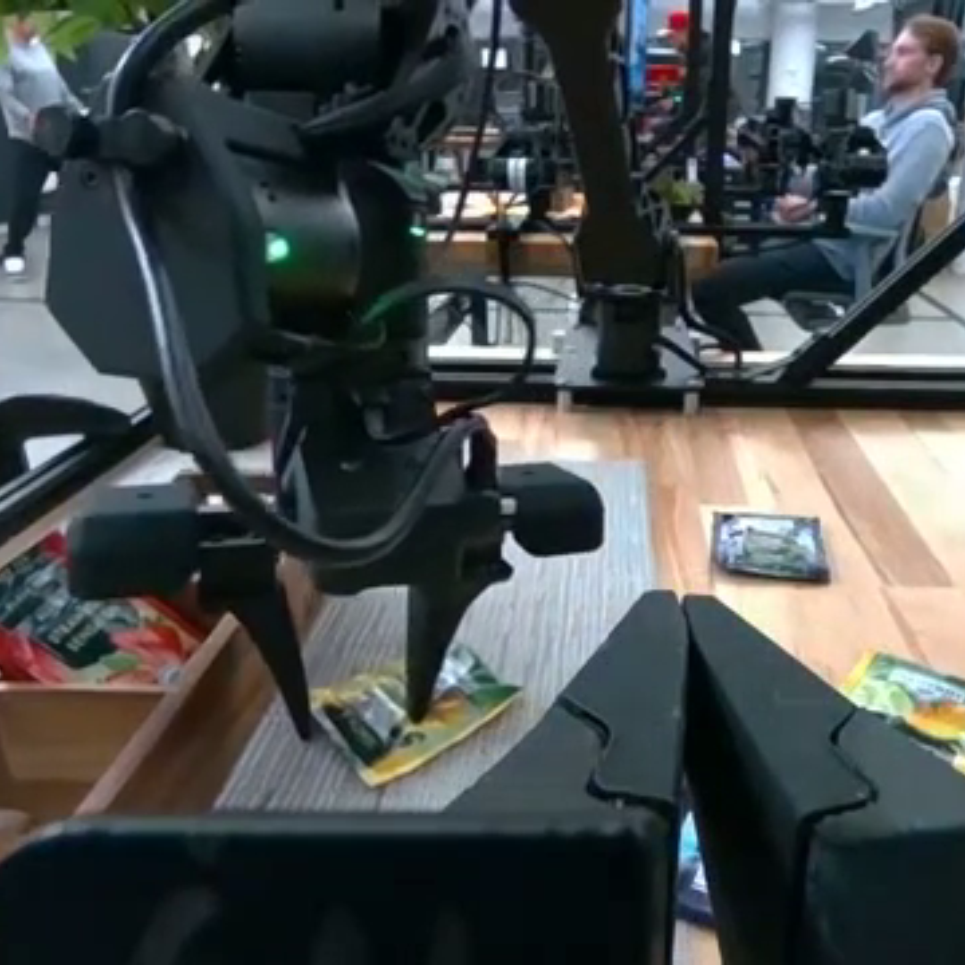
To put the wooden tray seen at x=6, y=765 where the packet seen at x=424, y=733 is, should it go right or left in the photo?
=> right
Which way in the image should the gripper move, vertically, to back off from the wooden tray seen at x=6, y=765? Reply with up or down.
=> up
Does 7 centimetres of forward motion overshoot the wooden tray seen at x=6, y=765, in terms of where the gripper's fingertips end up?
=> no
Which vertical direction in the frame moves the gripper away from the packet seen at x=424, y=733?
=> up
